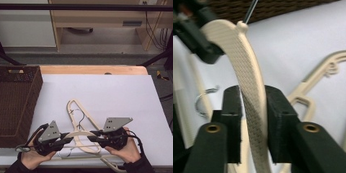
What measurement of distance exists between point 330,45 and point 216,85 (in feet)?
0.706

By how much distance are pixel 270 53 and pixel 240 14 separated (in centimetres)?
10.6

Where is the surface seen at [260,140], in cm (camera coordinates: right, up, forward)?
(0.0, -2.8, 9.1)

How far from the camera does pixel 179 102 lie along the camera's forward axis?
0.252 meters

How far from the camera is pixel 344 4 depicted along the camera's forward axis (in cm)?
43.3

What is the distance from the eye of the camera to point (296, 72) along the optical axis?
0.295 metres

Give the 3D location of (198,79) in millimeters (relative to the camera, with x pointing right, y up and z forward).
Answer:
(-100, 11, 281)

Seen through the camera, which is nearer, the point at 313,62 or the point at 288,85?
the point at 288,85

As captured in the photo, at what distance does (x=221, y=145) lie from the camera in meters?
0.059

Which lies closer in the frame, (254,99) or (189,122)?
(254,99)

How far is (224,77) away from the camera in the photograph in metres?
0.286

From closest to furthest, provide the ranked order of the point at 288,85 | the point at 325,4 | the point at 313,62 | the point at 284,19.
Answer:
the point at 288,85 < the point at 313,62 < the point at 284,19 < the point at 325,4

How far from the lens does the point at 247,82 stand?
9.4 centimetres

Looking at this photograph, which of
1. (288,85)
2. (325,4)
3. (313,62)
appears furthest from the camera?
(325,4)

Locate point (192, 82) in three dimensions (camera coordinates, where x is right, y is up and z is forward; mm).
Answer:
(-110, 7, 278)

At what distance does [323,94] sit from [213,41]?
186 millimetres

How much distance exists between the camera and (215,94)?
10.33 inches

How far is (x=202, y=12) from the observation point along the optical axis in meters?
0.156

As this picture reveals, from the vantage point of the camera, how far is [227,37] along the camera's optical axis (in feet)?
0.336

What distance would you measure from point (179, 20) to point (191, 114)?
14.3 cm

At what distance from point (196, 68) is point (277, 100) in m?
0.242

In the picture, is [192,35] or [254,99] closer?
[254,99]

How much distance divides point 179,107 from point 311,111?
18.5cm
